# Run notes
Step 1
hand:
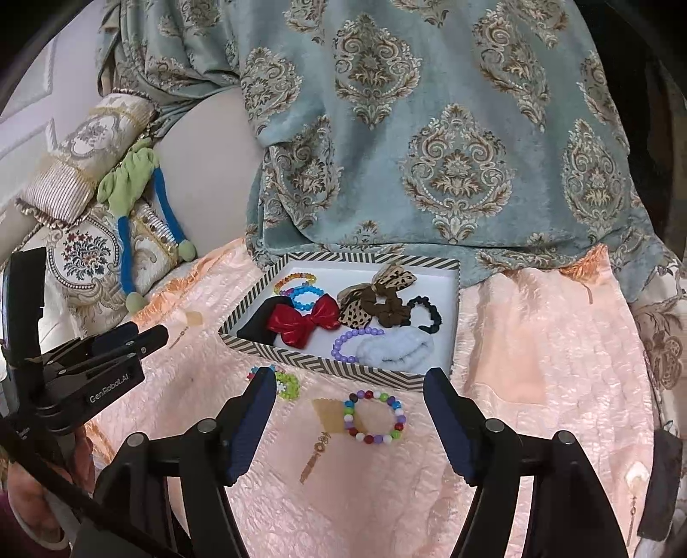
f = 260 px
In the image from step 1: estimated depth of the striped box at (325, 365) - 31 cm
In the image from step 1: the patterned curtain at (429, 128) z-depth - 40 cm
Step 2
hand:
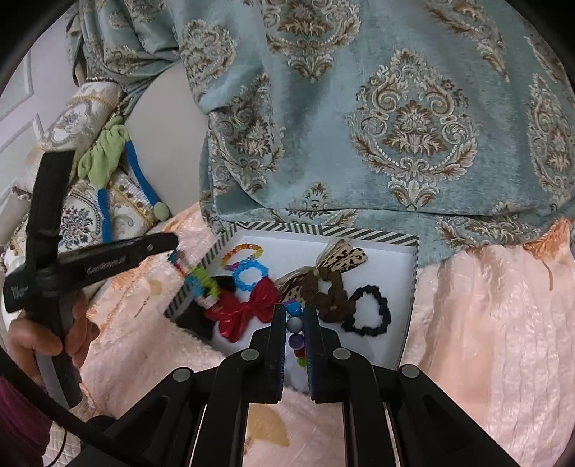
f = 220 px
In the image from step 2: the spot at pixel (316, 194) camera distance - 39 cm
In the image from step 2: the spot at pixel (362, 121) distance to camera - 29 cm
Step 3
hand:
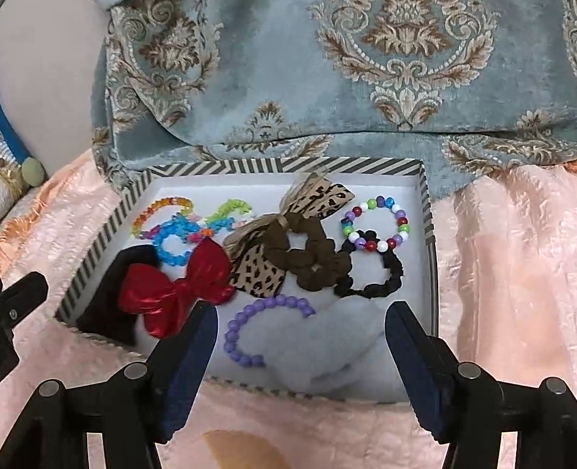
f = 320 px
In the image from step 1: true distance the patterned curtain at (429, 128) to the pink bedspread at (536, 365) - 44 cm
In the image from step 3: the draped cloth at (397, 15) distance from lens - 28 cm
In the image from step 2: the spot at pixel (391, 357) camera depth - 20 cm
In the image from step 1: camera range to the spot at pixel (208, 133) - 57 cm
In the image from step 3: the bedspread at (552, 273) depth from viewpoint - 21 cm
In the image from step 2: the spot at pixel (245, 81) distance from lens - 33 cm
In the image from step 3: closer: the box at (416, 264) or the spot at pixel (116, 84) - the box at (416, 264)
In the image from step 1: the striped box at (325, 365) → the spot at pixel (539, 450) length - 26 cm
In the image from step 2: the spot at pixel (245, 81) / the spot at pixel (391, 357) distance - 51 cm
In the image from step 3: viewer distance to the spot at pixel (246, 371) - 22 cm
